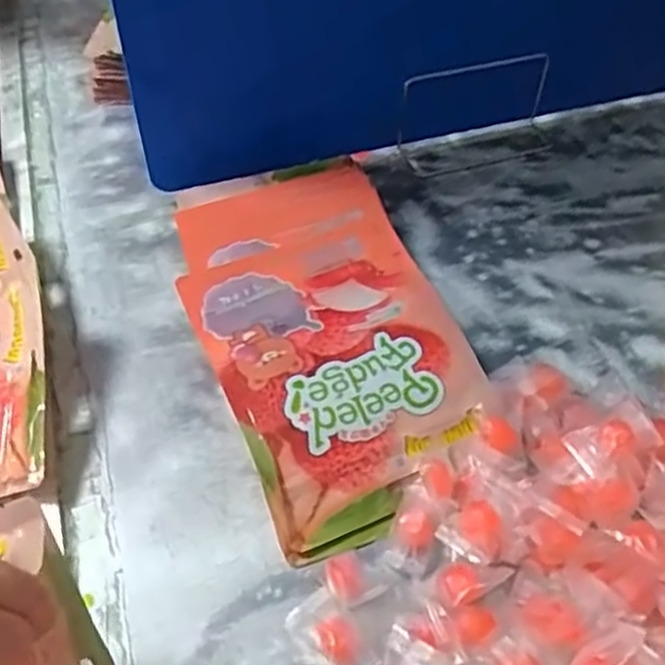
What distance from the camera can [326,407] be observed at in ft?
1.422

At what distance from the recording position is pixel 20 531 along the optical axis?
27.3 cm

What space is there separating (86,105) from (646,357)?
59.7 centimetres

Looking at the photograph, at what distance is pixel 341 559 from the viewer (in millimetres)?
384

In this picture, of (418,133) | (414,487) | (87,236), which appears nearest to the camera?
(414,487)

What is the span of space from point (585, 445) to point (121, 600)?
0.904ft

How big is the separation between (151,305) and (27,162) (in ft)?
0.812

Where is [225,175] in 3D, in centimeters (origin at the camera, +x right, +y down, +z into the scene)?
(-9.2, -13.6, 61.5)

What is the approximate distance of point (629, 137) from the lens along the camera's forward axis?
698 mm

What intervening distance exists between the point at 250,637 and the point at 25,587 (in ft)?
0.546

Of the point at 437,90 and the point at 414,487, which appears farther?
the point at 437,90

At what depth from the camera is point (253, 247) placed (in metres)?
0.527

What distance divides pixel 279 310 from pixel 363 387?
3.41 inches

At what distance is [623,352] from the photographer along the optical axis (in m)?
0.510

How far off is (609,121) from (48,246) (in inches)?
21.64

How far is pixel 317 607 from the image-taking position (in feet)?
1.242

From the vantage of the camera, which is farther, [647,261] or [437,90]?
[437,90]

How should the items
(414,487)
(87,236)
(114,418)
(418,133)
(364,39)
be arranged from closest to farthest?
(414,487) → (114,418) → (364,39) → (87,236) → (418,133)

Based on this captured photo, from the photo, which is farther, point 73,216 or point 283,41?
point 73,216

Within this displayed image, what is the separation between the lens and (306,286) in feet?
1.672

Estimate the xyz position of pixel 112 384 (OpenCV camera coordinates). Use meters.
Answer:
(-0.152, 0.036, 0.491)

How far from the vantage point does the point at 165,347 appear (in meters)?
0.514

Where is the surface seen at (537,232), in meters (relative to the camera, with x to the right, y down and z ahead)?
(0.172, -0.084, 0.597)
